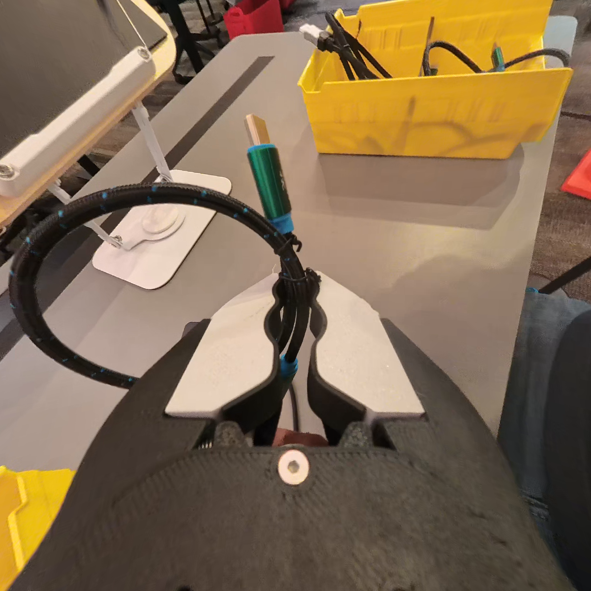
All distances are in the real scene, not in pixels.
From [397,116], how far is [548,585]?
1.319 feet

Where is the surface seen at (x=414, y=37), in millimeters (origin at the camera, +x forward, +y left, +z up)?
(389, -186, 405)

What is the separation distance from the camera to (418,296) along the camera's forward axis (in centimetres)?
27.5

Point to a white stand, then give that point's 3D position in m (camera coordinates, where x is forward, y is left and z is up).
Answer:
(160, 236), at (0.389, 0.212, 0.092)

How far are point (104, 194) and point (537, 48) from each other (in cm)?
56.9

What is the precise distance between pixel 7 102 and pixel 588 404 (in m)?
0.574

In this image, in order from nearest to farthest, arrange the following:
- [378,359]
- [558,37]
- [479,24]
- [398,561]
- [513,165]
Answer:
[398,561] → [378,359] → [513,165] → [479,24] → [558,37]

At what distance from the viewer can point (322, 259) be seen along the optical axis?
322 mm

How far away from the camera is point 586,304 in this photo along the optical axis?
0.977ft

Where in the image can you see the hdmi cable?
(160,199)

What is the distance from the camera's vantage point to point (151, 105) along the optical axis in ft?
7.238

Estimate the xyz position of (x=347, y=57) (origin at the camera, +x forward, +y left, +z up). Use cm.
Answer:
(33.5, -7.0, 32.1)

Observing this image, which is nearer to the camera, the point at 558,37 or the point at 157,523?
the point at 157,523

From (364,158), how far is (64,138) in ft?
1.197

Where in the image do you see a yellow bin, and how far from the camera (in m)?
(448, 105), 0.291 m

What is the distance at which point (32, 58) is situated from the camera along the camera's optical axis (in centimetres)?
23.3

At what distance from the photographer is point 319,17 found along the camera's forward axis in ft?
7.567

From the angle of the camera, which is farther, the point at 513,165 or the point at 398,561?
the point at 513,165

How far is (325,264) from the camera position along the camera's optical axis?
317 mm

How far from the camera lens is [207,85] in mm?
605
